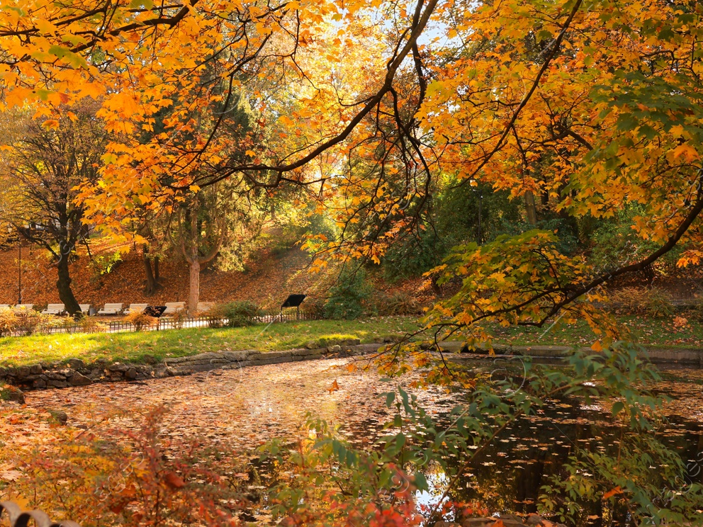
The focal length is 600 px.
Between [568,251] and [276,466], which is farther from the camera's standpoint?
[568,251]

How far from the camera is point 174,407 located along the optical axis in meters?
11.1

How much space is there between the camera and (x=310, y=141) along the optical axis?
7673 millimetres

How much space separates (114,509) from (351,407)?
731 centimetres

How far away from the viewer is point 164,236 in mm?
24898

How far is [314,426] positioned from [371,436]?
514 centimetres

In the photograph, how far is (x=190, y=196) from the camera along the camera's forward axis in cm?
2356

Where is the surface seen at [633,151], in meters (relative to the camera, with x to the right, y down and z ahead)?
(1.62, -0.64, 3.41)

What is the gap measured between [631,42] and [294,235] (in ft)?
85.9

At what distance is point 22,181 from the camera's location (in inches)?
897

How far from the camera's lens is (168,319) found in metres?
21.1

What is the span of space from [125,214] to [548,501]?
457 cm

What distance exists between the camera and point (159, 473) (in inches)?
137

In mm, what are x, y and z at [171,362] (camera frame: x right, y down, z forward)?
(-4478, 2441, 15265)

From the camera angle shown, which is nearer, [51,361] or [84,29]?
[84,29]

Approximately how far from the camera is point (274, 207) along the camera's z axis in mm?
24364

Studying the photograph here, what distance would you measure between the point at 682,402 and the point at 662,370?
13.0 ft

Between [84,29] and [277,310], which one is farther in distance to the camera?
[277,310]

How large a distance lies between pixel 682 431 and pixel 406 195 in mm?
6231

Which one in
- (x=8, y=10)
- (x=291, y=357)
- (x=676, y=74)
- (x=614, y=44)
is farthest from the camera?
(x=291, y=357)

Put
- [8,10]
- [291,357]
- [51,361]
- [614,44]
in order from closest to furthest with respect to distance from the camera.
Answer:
[8,10], [614,44], [51,361], [291,357]

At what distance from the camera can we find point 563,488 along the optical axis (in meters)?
6.98

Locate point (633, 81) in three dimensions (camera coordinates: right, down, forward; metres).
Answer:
(1.58, -1.03, 3.32)
